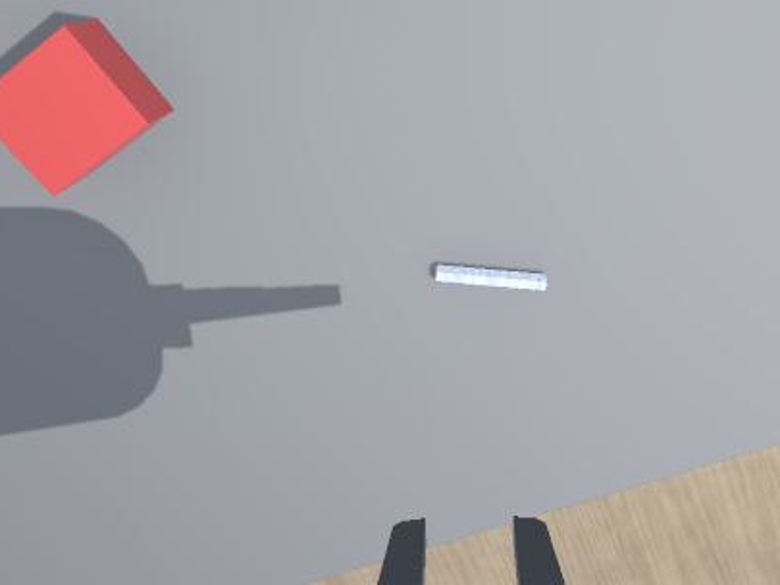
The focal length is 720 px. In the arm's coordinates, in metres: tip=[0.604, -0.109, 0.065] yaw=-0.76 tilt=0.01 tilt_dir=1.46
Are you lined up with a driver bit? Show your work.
Driver bit: at (492, 278)
Where the gripper would land: (465, 284)
Error right in the image ≈ 0.007 m
Error up in the image ≈ 0.004 m
Image right, in the arm's axes = (cos(yaw), sin(yaw)) = (cos(-0.76), sin(-0.76)) = (0.725, -0.689)
Image up, in the arm's axes = (-sin(yaw), cos(yaw)) = (0.689, 0.725)
Move = error right * image right + error up * image up = 0.007 * (0.725, -0.689) + 0.004 * (0.689, 0.725) = (0.008, -0.002) m
Goal = tip + move = (0.604, -0.109) + (0.008, -0.002) = (0.612, -0.111) m
Length of the move = sqrt(0.008^2 + (-0.002)^2) = 0.008 m
Lined up (within 0.02 m)? 0.008 < 0.02, so yes
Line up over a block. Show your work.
Block: at (70, 104)
Where the gripper would land: (465, 284)
Error right in the image ≈ -0.094 m
Error up in the image ≈ 0.058 m
Image right, in the arm's axes = (cos(yaw), sin(yaw)) = (cos(-0.76), sin(-0.76)) = (0.725, -0.689)
Image up, in the arm's axes = (-sin(yaw), cos(yaw)) = (0.689, 0.725)
Move = error right * image right + error up * image up = -0.094 * (0.725, -0.689) + 0.058 * (0.689, 0.725) = (-0.028, 0.107) m
Goal = tip + move = (0.604, -0.109) + (-0.028, 0.107) = (0.576, -0.002) m
Length of the move = sqrt((-0.028)^2 + 0.107^2) = 0.111 m
Already lined up (within 0.02 m)? 0.111 >= 0.02, so no
